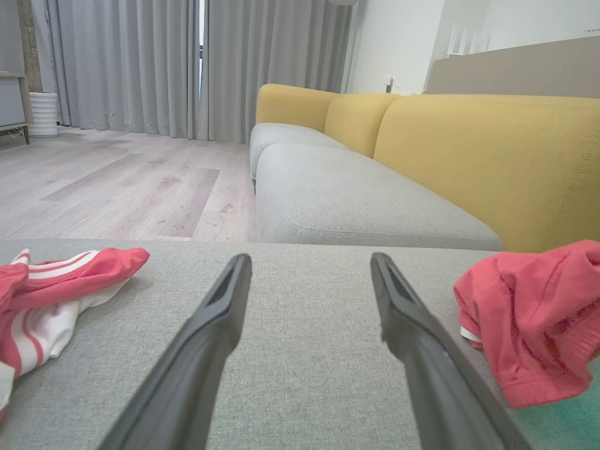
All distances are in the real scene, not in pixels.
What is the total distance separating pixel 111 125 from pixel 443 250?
368.7 cm

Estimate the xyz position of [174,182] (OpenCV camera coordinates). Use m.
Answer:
(-0.753, -0.256, 1.873)

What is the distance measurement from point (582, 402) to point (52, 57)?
4.135 meters

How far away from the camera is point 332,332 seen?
0.852 feet

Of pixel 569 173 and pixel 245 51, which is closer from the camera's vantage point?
pixel 569 173

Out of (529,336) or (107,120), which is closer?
(529,336)

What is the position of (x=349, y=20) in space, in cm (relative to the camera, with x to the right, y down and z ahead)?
(52.2, -214.1, 324.4)

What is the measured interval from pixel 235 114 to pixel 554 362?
3584 millimetres

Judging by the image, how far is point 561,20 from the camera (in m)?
1.227

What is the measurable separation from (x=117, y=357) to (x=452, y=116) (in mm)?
1157

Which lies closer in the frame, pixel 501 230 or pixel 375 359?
pixel 375 359

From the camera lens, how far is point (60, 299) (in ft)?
0.765

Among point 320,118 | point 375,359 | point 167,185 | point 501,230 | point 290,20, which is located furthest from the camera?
point 290,20

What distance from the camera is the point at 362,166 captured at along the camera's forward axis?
1.172 meters

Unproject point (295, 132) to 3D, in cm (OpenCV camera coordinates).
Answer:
(-2.5, -61.5, 206.4)

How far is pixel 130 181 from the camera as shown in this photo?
5.862 feet

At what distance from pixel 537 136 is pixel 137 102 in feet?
11.594

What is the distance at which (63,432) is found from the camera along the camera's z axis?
0.164 m

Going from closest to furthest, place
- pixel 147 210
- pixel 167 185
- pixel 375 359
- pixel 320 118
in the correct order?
1. pixel 375 359
2. pixel 147 210
3. pixel 167 185
4. pixel 320 118

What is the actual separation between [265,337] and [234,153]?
283.8 cm

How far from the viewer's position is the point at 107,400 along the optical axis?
184 mm

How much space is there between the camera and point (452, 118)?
104.3cm

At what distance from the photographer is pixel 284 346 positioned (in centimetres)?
23.9
